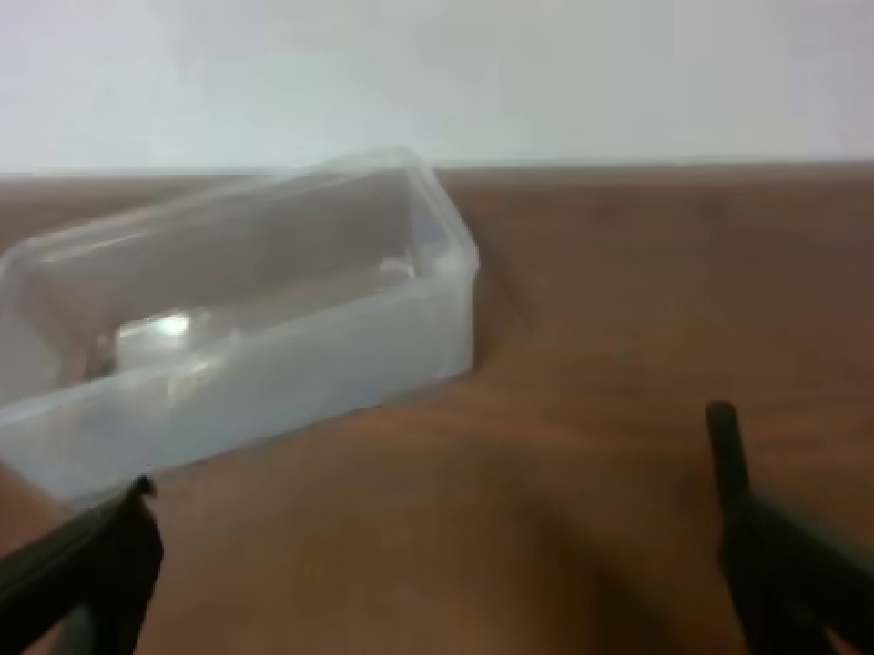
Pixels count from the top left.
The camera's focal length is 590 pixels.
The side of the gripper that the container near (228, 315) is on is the left.
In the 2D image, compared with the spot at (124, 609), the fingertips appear higher.
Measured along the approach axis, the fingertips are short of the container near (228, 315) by 381 mm.
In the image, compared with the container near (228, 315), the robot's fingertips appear lower.
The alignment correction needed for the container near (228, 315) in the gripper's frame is 176 mm to the left and 127 mm down.
